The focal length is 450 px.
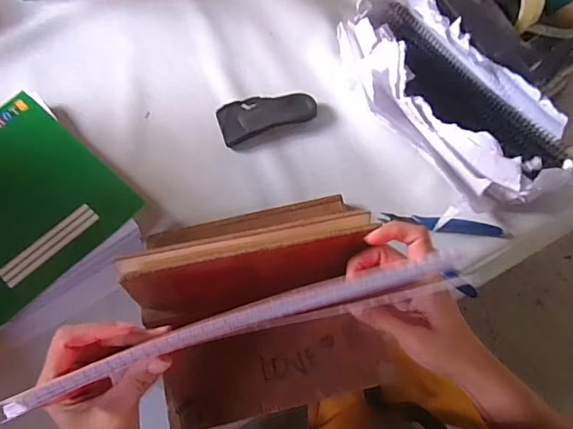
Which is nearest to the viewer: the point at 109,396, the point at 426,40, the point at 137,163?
the point at 109,396

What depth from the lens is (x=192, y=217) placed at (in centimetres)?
50.3

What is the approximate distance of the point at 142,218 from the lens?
49.4 centimetres

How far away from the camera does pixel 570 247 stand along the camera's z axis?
1302 millimetres

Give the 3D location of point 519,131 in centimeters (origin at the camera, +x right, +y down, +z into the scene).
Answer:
(27.1, -9.5, 53.6)

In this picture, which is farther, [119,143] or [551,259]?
[551,259]

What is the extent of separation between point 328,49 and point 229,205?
0.261m

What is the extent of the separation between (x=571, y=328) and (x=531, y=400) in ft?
3.551

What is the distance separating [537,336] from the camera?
1.227 metres

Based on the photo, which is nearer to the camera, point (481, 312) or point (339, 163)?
point (339, 163)

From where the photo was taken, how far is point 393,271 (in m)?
0.306

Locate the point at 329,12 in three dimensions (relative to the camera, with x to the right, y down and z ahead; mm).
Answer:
(60, -278, 642)

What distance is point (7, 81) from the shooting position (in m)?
0.607

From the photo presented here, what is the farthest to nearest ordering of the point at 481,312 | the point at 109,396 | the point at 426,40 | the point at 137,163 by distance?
the point at 481,312 > the point at 426,40 > the point at 137,163 > the point at 109,396

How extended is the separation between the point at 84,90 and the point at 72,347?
415 mm

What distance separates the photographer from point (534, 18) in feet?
1.714

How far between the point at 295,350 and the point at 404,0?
0.462m

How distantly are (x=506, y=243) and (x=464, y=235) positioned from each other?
50 mm

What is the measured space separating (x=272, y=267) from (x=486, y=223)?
249 millimetres

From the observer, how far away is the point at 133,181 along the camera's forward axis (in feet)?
1.702

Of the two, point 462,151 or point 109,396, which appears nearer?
point 109,396

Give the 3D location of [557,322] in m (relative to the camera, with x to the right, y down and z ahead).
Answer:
(0.740, 0.297, 1.225)

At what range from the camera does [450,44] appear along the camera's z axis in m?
0.573
